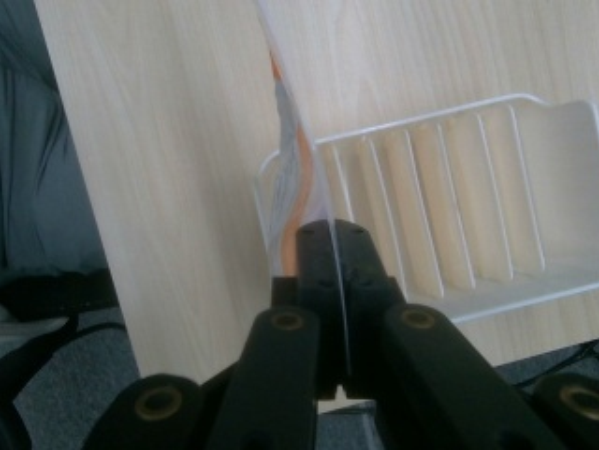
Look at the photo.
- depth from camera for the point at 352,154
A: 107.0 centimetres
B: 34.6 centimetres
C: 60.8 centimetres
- B
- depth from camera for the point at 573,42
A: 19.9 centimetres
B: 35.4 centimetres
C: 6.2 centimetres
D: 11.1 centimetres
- B
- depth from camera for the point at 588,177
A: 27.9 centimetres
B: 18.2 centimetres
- A
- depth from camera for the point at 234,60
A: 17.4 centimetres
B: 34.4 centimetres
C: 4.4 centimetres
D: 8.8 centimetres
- B
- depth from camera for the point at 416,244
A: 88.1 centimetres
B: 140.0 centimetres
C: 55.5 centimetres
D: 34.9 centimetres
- D
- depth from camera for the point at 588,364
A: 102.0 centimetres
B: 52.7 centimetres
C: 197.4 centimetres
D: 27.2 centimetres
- A
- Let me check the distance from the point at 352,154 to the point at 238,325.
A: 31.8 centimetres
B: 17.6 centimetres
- B
